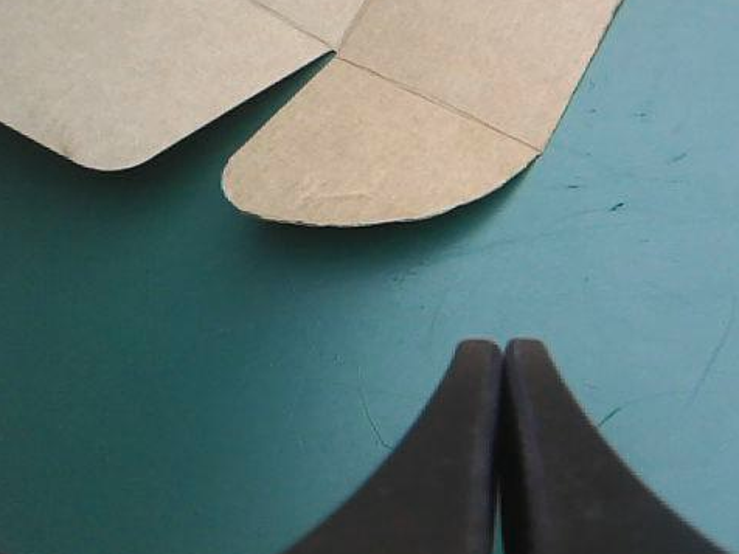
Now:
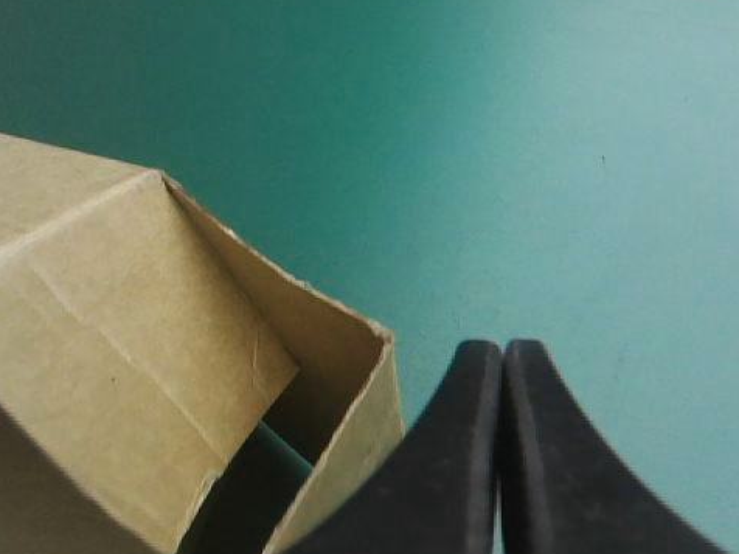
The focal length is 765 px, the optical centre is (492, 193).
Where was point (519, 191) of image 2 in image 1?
out of view
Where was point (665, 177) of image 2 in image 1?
out of view
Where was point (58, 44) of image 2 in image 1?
out of view
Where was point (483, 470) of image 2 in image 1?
on the gripper
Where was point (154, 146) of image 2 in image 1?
out of view
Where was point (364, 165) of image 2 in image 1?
out of view
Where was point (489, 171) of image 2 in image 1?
out of view
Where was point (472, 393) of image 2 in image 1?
on the gripper
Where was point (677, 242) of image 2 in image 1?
out of view
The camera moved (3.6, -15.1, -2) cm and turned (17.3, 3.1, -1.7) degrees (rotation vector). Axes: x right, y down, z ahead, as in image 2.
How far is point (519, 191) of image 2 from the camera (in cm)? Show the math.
Same point in image 1: out of view, so can't triangulate
Depth ≈ 50.3 cm
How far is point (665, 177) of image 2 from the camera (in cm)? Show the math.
Same point in image 1: out of view, so can't triangulate
Depth ≈ 51.4 cm
